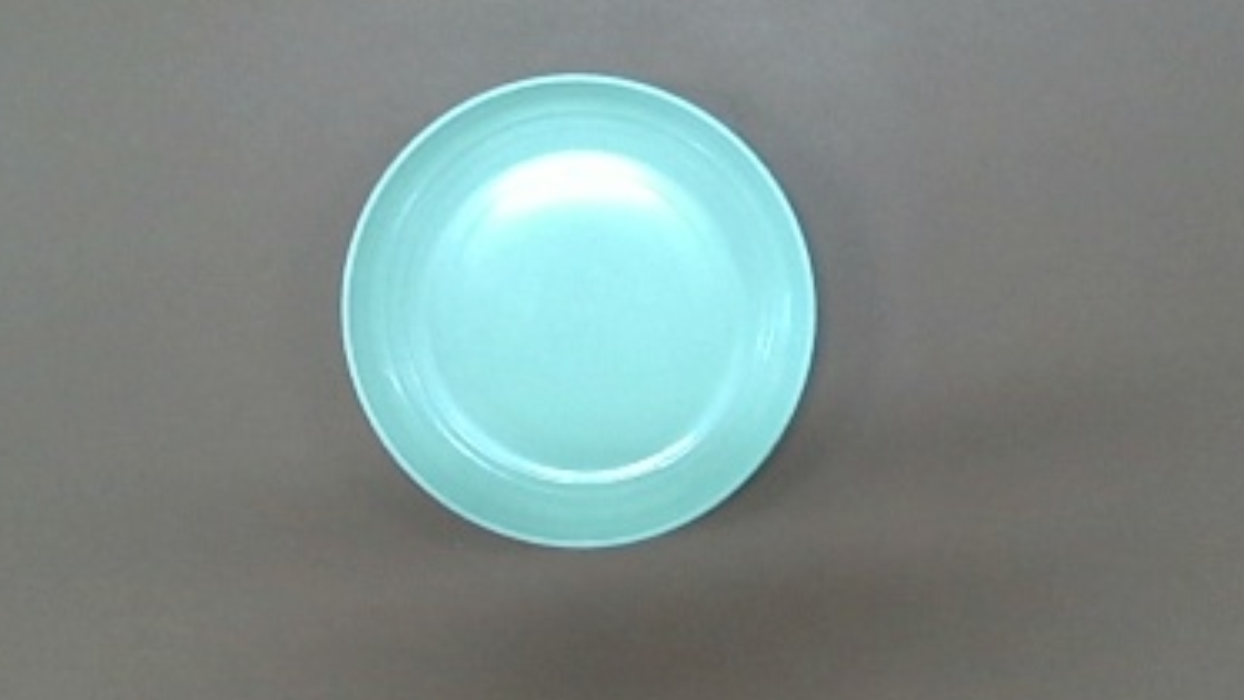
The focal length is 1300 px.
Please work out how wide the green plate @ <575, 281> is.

19.4 cm

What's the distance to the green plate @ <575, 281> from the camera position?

54.9 cm

